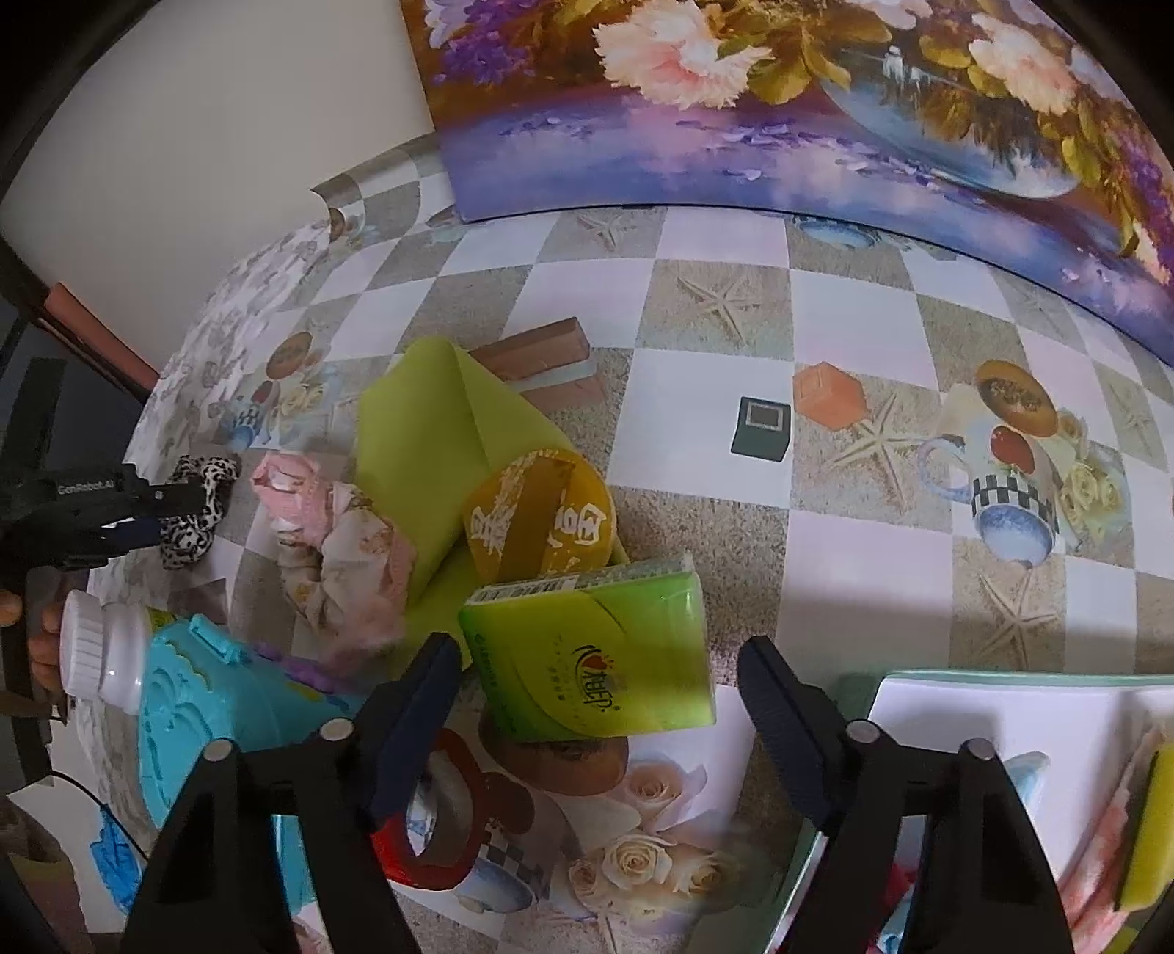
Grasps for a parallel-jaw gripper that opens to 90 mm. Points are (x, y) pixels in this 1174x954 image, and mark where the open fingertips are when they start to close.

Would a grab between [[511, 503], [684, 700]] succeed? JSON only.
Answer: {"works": false, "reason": "too_narrow"}

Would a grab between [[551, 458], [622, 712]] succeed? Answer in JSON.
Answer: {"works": false, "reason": "slips"}

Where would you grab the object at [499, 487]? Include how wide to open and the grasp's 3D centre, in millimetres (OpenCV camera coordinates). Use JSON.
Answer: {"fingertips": [[459, 585], [724, 561]], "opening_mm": 89, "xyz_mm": [-4, 19, 142]}

